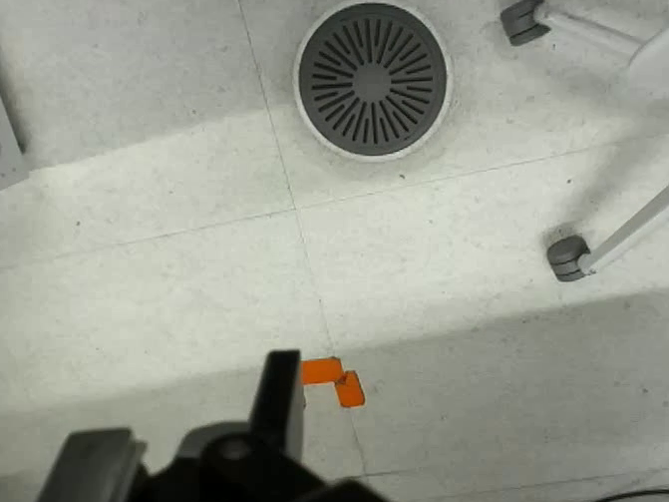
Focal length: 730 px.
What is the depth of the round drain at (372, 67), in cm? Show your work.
Actual size ≈ 23.3 cm
Endpoints: (372, 1), (372, 159)
Apparent size = 159 - 1 = 158 px
Distance from the camera = focal length * actual size / apparent size = 730 * 23.3 / 158 = 107.7 cm
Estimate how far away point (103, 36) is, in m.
1.149
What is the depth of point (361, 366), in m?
1.315
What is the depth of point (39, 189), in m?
1.250
